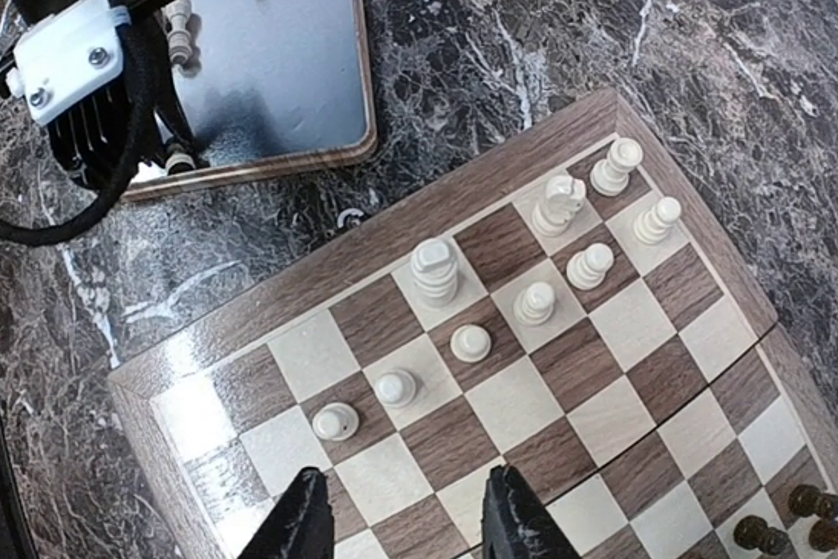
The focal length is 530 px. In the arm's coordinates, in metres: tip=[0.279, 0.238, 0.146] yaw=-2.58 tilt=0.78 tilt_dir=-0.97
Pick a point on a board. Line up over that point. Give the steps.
Board: at (541, 438)
Spot straight below the gripper: (420, 445)
Gap right in the picture: about 0.050 m
Gap up in the picture: about 0.000 m
Picture right, in the arm's axes = (cos(yaw), sin(yaw)) = (cos(-2.58), sin(-2.58)) = (-0.846, -0.533)
Picture up, in the arm's axes = (-sin(yaw), cos(yaw)) = (0.533, -0.846)
Move = gap right * picture right + gap up * picture up = 0.050 * (-0.846, -0.533) + 0.000 * (0.533, -0.846) = (-0.042, -0.027) m
Target = tip + move = (0.279, 0.238) + (-0.042, -0.027) = (0.237, 0.211) m
Distance to move = sqrt((-0.042)^2 + (-0.027)^2) = 0.050 m
Lined up before the move (within 0.02 m)? 0.050 >= 0.02, so no
